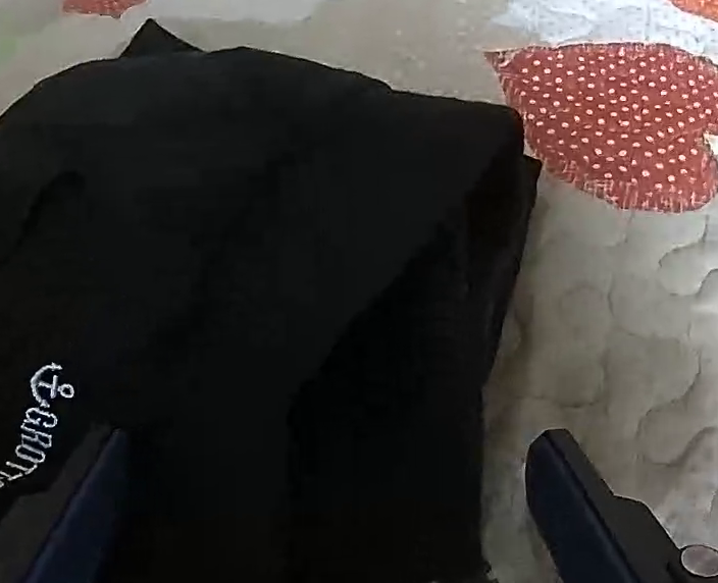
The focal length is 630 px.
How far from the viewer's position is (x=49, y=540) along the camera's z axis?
0.074 meters

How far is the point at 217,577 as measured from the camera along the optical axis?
0.319 feet

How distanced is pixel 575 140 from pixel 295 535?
144 mm

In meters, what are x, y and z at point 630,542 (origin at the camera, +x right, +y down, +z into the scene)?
(0.039, 0.036, 0.079)

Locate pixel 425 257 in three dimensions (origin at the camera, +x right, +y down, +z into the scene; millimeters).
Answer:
(13, -7, 121)

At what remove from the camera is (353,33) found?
0.797 ft

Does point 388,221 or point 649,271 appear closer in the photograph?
point 388,221

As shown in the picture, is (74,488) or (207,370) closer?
(74,488)

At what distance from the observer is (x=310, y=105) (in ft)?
0.469

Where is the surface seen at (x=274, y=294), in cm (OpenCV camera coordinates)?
(-1.6, 0.1, 11.8)

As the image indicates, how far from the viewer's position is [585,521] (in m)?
0.087

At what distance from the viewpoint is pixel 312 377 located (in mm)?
111

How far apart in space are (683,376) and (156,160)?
134 millimetres

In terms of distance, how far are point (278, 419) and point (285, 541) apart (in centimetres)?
2.2

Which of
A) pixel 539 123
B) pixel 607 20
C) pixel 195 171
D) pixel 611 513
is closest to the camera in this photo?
pixel 611 513

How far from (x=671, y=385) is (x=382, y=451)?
0.073 meters

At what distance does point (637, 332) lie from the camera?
144mm

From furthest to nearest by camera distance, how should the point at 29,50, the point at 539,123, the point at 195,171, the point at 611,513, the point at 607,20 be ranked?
1. the point at 29,50
2. the point at 607,20
3. the point at 539,123
4. the point at 195,171
5. the point at 611,513

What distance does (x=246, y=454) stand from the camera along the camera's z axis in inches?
4.19

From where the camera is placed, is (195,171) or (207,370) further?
(195,171)

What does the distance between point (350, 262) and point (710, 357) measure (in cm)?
9.2

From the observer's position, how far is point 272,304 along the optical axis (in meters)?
0.117
